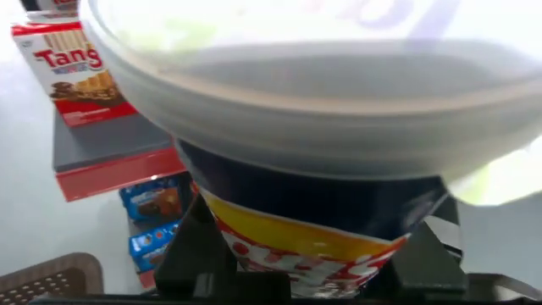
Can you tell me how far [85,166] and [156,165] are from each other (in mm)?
80

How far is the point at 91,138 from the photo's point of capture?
1.188 feet

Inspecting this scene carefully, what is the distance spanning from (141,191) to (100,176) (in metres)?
0.35

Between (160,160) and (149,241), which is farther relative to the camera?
(149,241)

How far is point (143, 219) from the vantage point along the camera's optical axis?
0.71 meters

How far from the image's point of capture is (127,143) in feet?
1.19

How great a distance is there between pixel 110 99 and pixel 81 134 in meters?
0.06

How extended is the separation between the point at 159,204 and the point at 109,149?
0.38 m

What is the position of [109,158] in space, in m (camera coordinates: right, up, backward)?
(-0.202, -0.003, -0.345)

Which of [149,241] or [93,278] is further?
[149,241]

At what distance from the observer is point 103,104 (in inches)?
14.62

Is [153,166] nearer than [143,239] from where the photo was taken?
Yes

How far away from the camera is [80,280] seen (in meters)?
0.32

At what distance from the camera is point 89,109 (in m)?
0.37

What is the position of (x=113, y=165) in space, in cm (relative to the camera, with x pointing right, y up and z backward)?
(-19.7, -1.2, -34.6)

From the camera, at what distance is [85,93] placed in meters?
0.35

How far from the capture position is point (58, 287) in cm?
31.7
